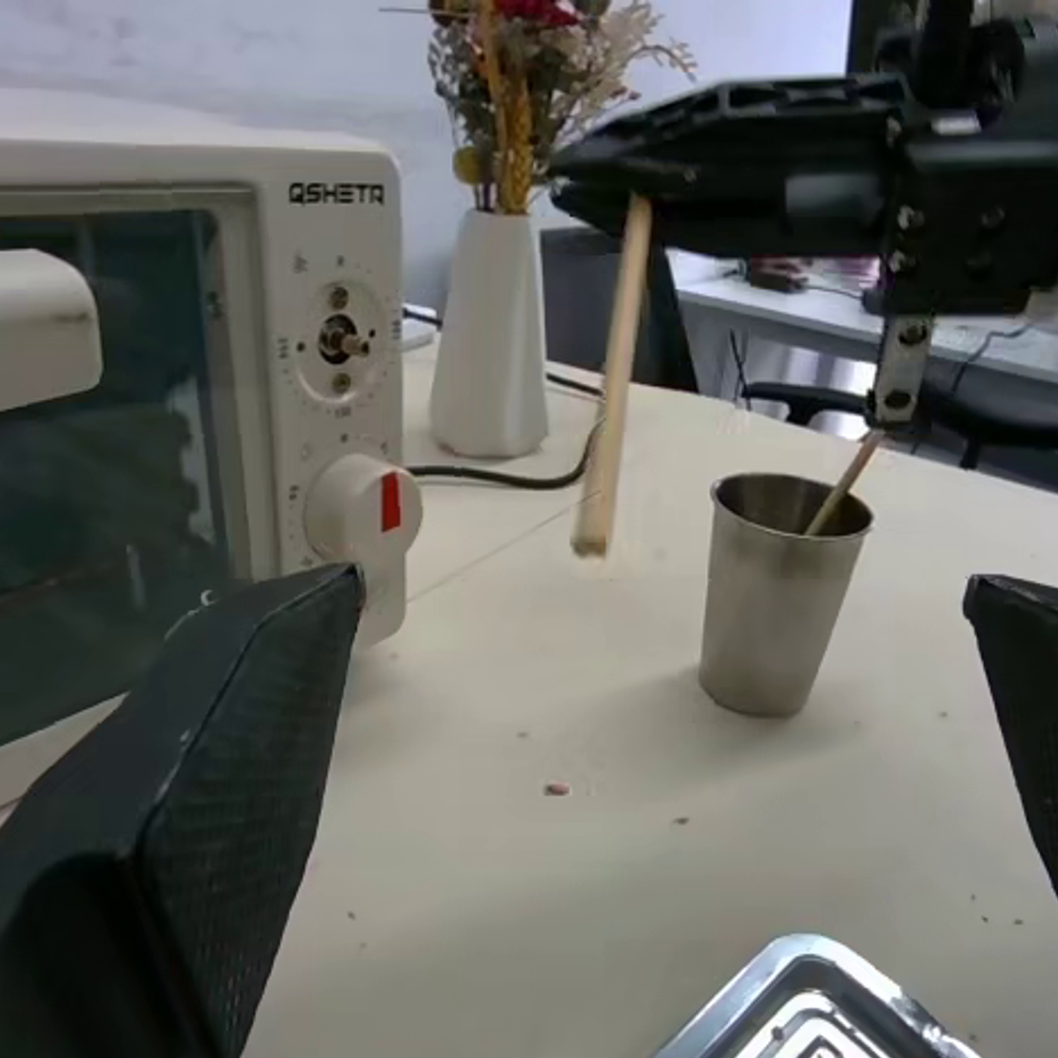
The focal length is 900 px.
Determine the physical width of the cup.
0.053 metres
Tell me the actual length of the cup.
0.100 metres
